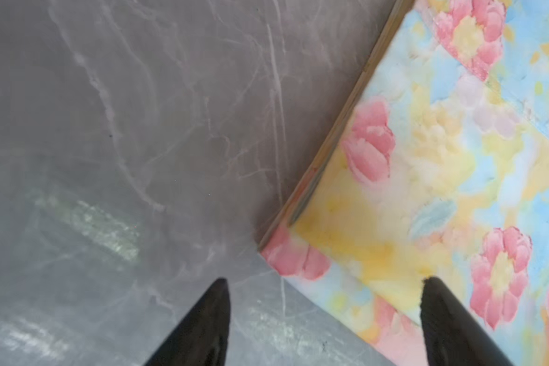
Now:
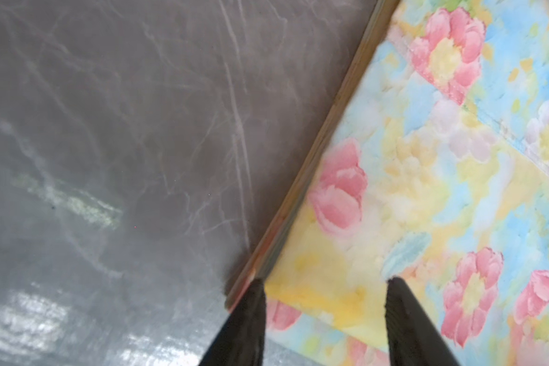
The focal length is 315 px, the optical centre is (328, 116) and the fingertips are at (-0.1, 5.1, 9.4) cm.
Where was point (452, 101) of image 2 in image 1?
[476, 77]
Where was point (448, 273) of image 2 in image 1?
[475, 245]
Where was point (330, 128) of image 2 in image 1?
[361, 86]
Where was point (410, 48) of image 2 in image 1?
[435, 21]
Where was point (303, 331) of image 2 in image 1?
[332, 285]
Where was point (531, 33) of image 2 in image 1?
out of view
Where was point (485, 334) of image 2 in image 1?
[518, 323]
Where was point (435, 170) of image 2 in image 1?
[461, 140]
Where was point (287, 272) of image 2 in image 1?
[319, 211]
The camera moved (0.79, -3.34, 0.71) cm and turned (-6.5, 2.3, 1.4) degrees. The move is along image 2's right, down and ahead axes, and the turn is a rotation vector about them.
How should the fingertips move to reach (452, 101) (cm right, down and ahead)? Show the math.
In image 1: (476, 77)
Lens distortion: small
With the camera's turn undone = (476, 77) rotated by (6.5, -2.3, -1.4) degrees = (462, 38)
Shift in y = 38 − 101 = -63 px
Pixels from centre = 38 − 116 = -78 px
Depth = (focal length × move down − pixels from centre × move ahead) / shift = (315 × (-3.34) − (-78) × 0.71) / (-63) = (-1052.1 − (-55.38)) / (-63) = -996.72 / (-63) = 15.8 cm
Right of the camera = (x − centre x) × depth / focal length = (452 − 328) × 15.8 / 315 = 6.2 cm
Down from the camera = (y − centre y) × depth / focal length = (101 − 116) × 15.8 / 315 = -0.8 cm
Offset = (right, down, depth) − fingertips = (6.2, -0.8, 15.8) − (-0.1, 5.1, 9.4) = (6.3, -5.9, 6.4) cm
Between the fingers? no
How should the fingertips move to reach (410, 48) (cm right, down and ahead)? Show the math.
In image 1: (435, 21)
Lens distortion: small
With the camera's turn undone = (435, 21) rotated by (6.5, -2.3, -1.4) degrees = (422, -21)
Shift in y = -21 − 48 = -69 px
Pixels from centre = -21 − 116 = -137 px
Depth = (focal length × move down − pixels from centre × move ahead) / shift = (315 × (-3.34) − (-137) × 0.71) / (-69) = (-1052.1 − (-97.27)) / (-69) = -954.83 / (-69) = 13.8 cm
Right of the camera ≈ 3.6 cm
Down from the camera ≈ -2.8 cm
Offset = (right, down, depth) − fingertips = (3.6, -2.8, 13.8) − (-0.1, 5.1, 9.4) = (3.7, -7.9, 4.4) cm
Between the fingers? no
